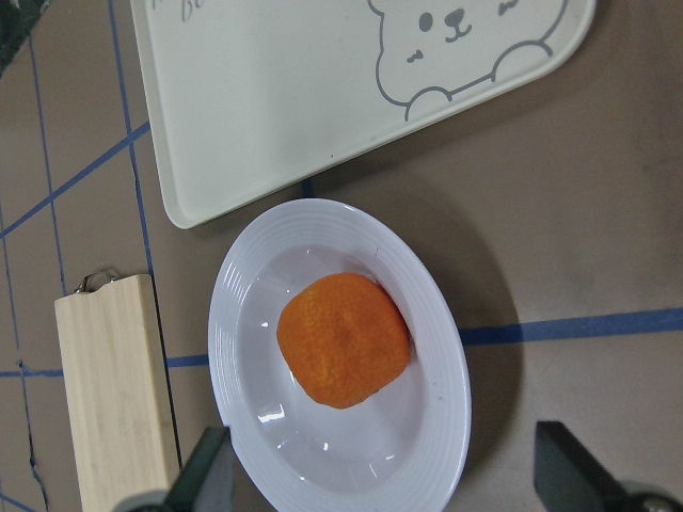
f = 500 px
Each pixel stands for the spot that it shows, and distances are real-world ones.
What's the distance between the spot at pixel [640, 478] and the spot at pixel [259, 229]? Use a full sentence.

The segment joining the spot at pixel [640, 478] and the spot at pixel [259, 229] has a length of 25.8 centimeters.

How much distance separates the camera from the spot at pixel [138, 137]? Use a full sentence.

Seen from the camera, the spot at pixel [138, 137] lies at a depth of 51.3 centimeters.

When you look at this picture and think about how far things are from the camera, which would you say is nearer, the spot at pixel [97, 453] or the spot at pixel [640, 478]? Use a full sentence.

Of the spot at pixel [640, 478] and the spot at pixel [97, 453], the one nearer the lens is the spot at pixel [640, 478].

